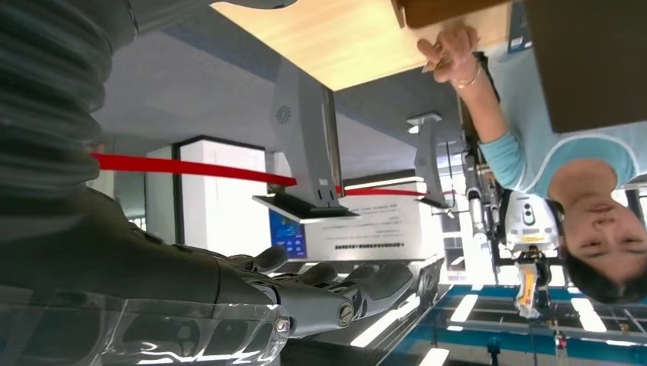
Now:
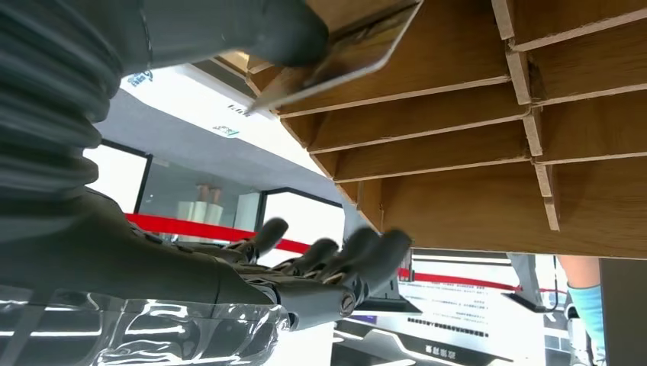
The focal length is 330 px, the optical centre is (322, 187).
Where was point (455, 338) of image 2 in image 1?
[377, 254]
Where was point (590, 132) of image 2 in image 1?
out of view
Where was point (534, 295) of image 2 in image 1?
[439, 195]
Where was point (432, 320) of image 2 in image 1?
[356, 243]
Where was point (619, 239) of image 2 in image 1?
out of view
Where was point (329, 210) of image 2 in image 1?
[250, 153]
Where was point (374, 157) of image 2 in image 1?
out of view
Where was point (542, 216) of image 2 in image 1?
out of view
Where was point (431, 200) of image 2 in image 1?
out of view
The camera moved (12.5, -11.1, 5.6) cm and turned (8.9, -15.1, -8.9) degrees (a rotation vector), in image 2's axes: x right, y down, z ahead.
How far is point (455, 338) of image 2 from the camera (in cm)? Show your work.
In image 1: (377, 254)
Lens distortion: small
Corrected for the turn = (377, 254) rotated by (-8.9, 15.1, 8.9) degrees = (461, 334)
Disparity in x = 461 - 455 = 6 px, too small to triangulate
Depth by eye ≈ 729.0 cm
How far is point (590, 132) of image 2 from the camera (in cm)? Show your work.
In image 1: out of view, so can't triangulate
Depth by eye ≈ 12.2 cm
